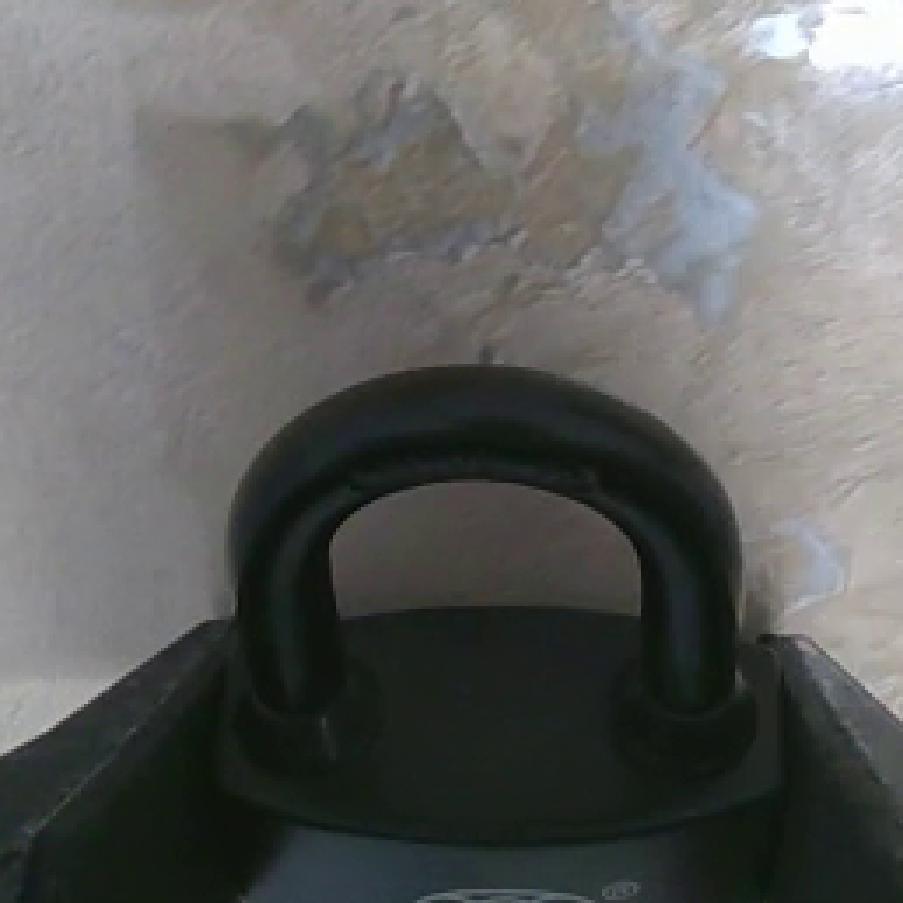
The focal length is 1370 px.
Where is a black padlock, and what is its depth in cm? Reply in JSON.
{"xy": [509, 810], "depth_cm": 11.4}
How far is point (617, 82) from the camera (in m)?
0.116
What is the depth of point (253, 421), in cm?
13.3
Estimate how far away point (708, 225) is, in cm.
12.4
